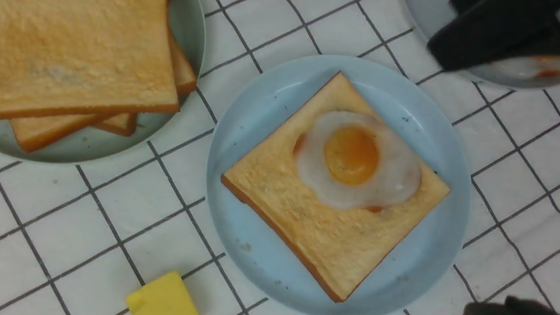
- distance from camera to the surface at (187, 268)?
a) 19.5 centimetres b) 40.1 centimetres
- b
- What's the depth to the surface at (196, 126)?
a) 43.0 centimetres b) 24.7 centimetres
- a
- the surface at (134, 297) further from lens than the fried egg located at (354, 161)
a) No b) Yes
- a
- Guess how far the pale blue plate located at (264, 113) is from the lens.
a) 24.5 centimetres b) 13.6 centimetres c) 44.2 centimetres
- c
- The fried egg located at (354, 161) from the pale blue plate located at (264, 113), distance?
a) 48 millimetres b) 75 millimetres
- b
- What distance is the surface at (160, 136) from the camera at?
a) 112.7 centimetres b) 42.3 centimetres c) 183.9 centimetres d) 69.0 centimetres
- b
